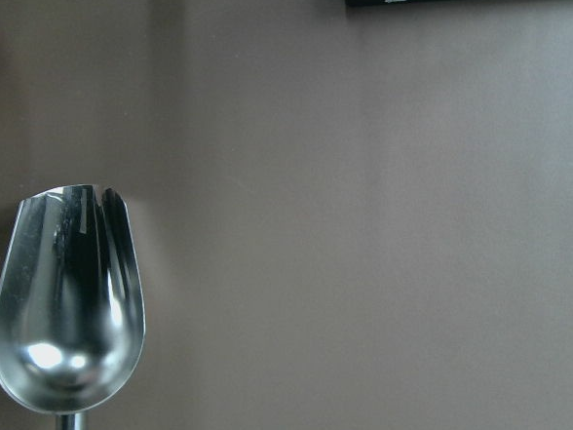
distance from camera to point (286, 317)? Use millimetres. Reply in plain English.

It's about 333 millimeters away.

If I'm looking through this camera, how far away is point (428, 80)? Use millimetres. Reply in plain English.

331 millimeters or so.

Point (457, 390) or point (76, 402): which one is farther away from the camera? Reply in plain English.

Point (457, 390) is farther.

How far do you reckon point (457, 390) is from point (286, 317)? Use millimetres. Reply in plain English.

I get 142 millimeters.

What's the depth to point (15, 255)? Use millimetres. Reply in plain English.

Depth: 298 millimeters.

